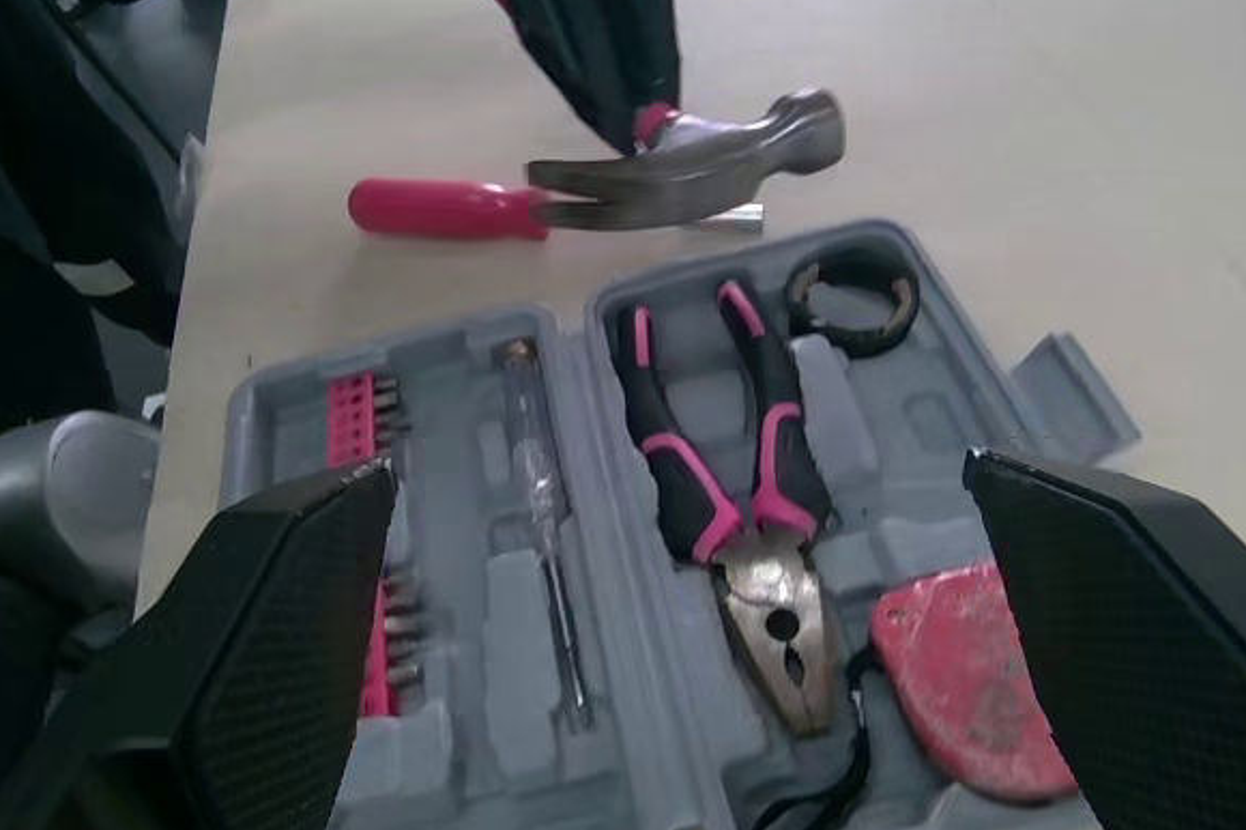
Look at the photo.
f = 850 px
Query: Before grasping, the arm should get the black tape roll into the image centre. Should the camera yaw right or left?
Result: right
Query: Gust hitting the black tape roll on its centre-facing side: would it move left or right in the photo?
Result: right
